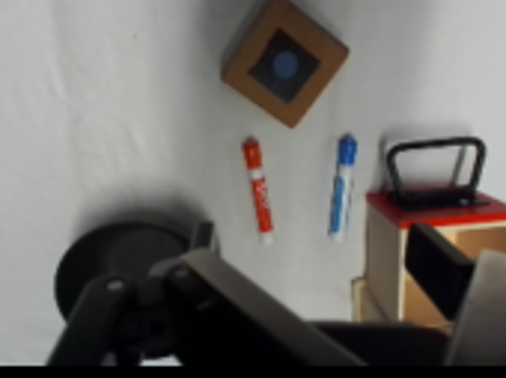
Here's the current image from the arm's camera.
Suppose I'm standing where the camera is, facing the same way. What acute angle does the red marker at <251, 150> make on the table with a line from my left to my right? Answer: 80°
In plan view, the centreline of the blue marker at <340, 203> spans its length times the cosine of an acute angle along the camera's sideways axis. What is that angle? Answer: 90°
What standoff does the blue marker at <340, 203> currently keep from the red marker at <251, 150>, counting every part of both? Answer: 7 centimetres
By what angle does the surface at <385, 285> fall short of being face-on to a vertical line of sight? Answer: 89°
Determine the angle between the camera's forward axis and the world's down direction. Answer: 22°
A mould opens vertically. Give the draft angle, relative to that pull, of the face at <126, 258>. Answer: 89°
